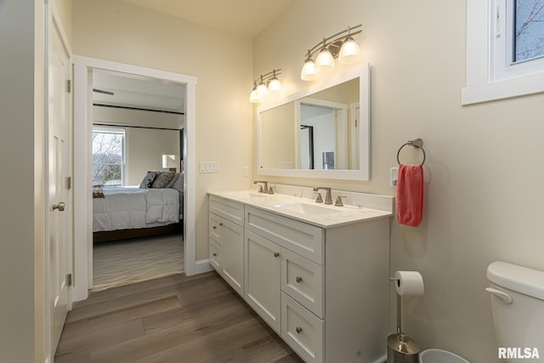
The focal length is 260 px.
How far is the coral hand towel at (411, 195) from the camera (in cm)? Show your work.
Opposite edges: (410, 165), (409, 226)
Real size ≈ 31.9 cm
Size in the image = √((410 - 409)² + (226 - 165)²) = 61 px
Depth = focal length × real size / size in the image = 260 × 31.9 / 61 = 136.0 cm
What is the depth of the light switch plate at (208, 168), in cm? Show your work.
Opposite edges: (198, 167), (218, 167)
Real size ≈ 21.4 cm
Size in the image = 218 - 198 = 20 px
Depth = focal length × real size / size in the image = 260 × 21.4 / 20 = 278.2 cm
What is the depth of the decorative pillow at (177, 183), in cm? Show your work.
Opposite edges: (183, 172), (175, 189)
Real size ≈ 33.4 cm
Size in the image = √((183 - 175)² + (189 - 172)²) = 19 px
Depth = focal length × real size / size in the image = 260 × 33.4 / 19 = 457.1 cm
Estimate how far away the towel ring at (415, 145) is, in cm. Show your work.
Opposite edges: (396, 154), (426, 154)
Real size ≈ 16.2 cm
Size in the image = 426 - 396 = 30 px
Depth = focal length × real size / size in the image = 260 × 16.2 / 30 = 140.4 cm
